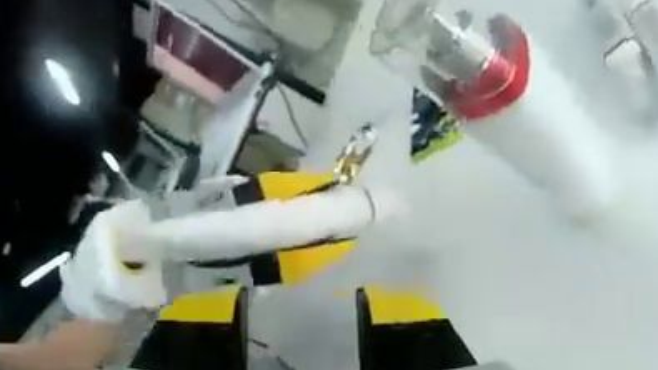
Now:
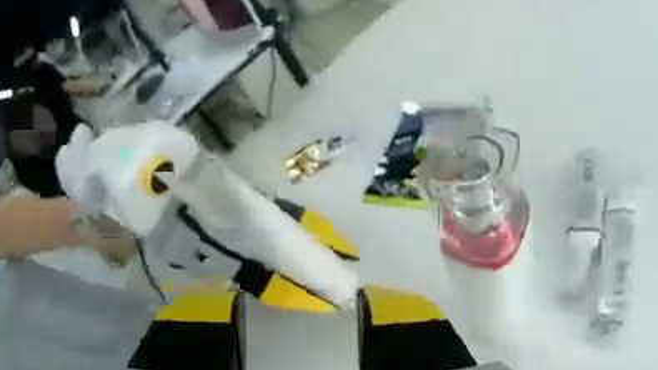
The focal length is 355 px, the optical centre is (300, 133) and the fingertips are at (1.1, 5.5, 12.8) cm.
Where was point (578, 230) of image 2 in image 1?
[612, 51]
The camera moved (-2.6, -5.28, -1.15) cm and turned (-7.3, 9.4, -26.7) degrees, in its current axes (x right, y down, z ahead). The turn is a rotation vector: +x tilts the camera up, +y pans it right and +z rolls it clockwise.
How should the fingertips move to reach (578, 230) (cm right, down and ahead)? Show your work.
In image 1: (612, 51)
Lens distortion: too large to triangulate
Depth by eye ≈ 18.7 cm
Right of the camera ≈ 19.8 cm
Down from the camera ≈ 6.9 cm
From the fingertips = (right, down, depth) − fingertips = (19.8, 6.9, 18.7) − (1.1, 5.5, 12.8) = (18.7, 1.4, 5.9) cm
Would closing now pinch that exact spot? no
